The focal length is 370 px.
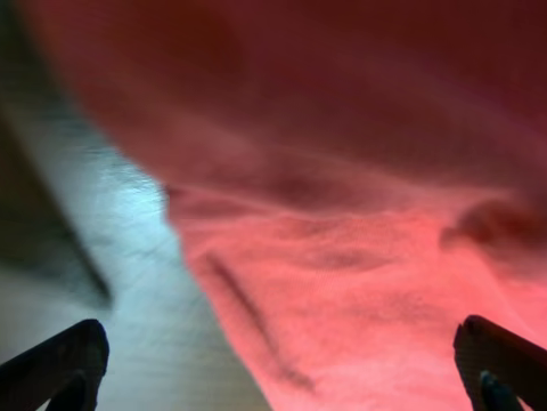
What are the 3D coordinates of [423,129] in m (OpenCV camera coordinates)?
(0.035, -0.017, 0.084)

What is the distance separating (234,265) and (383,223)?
0.141 ft

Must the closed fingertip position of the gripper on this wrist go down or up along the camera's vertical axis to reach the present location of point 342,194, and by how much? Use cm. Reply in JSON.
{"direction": "up", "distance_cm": 3.7}

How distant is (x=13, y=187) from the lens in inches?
2.85

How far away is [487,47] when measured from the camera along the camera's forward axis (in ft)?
0.25

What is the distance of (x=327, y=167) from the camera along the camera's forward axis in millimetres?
86

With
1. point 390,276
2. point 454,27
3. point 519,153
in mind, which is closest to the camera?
point 454,27

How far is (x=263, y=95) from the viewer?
72 millimetres

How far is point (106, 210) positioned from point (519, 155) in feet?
0.34

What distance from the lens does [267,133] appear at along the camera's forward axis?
77 mm

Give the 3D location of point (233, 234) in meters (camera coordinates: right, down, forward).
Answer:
(-0.010, 0.007, 0.093)

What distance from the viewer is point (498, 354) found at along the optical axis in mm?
76

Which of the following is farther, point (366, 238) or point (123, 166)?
point (366, 238)

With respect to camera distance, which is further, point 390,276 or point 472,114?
point 390,276

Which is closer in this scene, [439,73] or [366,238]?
[439,73]

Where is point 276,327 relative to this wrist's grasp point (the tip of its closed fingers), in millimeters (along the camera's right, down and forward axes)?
(0, 5, 25)

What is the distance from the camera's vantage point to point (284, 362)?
13.4 centimetres

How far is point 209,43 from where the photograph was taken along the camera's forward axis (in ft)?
0.21

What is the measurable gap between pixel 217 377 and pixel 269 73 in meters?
0.11

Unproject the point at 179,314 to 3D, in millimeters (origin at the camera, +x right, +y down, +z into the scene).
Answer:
(-27, 31, 106)

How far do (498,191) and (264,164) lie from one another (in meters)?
0.07

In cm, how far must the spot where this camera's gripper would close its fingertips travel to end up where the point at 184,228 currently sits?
3.7

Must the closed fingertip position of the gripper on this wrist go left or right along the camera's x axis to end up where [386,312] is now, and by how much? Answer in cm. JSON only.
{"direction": "right", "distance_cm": 3.8}

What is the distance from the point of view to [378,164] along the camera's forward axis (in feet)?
0.29

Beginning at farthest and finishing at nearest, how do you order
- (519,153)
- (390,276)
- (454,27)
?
1. (390,276)
2. (519,153)
3. (454,27)

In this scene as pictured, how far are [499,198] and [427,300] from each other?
0.04 metres

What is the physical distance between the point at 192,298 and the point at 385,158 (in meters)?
0.06
